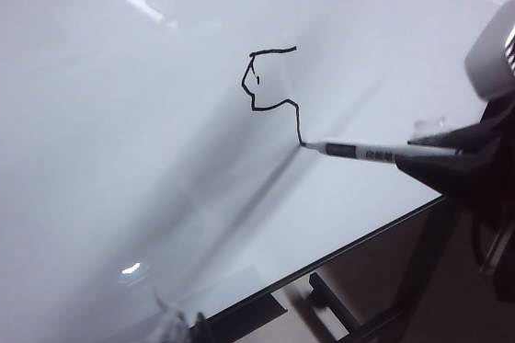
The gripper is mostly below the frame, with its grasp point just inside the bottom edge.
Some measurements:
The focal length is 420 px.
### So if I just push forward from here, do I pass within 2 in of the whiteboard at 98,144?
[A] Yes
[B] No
[B] No

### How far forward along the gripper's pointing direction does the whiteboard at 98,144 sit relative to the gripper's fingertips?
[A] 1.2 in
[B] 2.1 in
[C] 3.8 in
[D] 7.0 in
[D] 7.0 in

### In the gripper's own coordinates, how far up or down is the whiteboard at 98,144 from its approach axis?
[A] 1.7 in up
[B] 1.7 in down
[B] 1.7 in down

